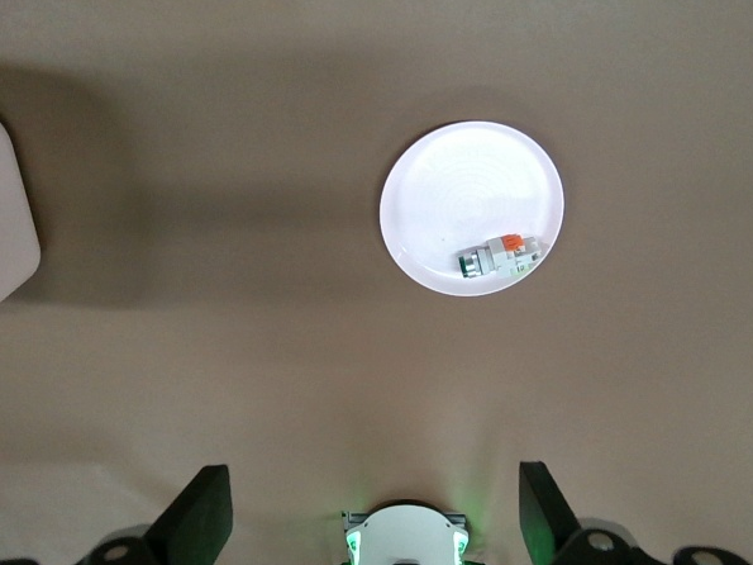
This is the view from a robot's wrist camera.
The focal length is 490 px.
Depth aside, aligning with the plate @ (476, 183) needs a move of 8 cm to the right and 13 cm up.
Depth-wise, along the approach, the plate @ (476, 183) lies in front of the fingers by 35 cm.
